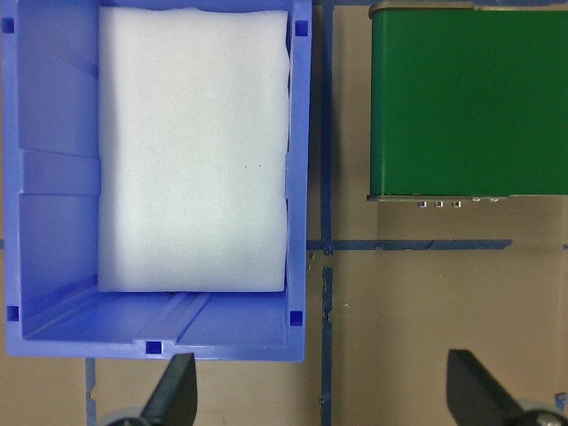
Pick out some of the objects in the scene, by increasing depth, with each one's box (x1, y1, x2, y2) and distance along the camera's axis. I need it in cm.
- blue plastic bin: [2, 0, 312, 361], 30.8 cm
- green metal box: [369, 1, 568, 199], 32.6 cm
- white foam sheet: [99, 7, 289, 292], 36.6 cm

